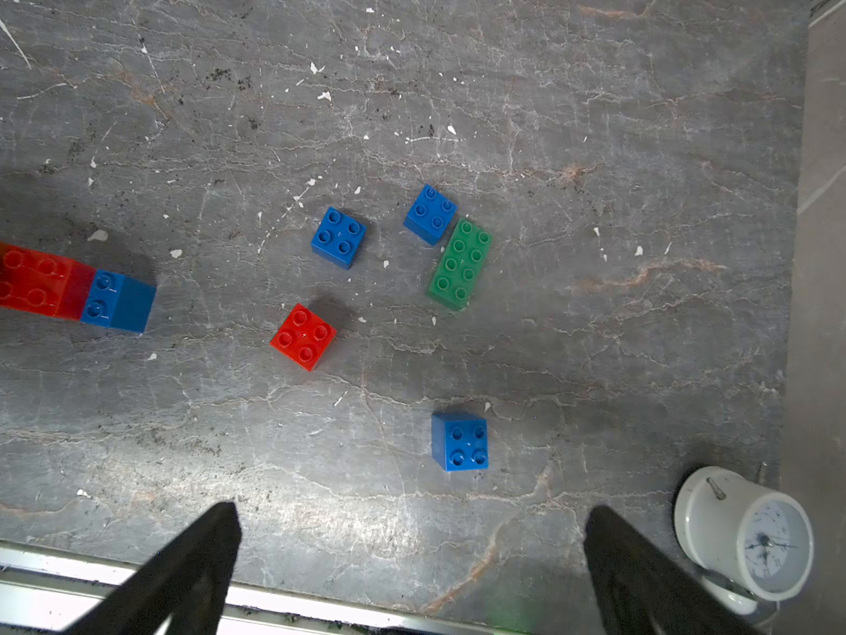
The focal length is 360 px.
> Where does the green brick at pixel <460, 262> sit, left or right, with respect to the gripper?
right
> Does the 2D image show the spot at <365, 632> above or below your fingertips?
below
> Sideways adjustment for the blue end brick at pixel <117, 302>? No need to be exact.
left by 19 cm
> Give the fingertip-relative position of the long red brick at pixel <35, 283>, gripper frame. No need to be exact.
left by 21 cm, then up by 2 cm, then forward by 12 cm
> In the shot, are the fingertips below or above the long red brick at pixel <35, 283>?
below
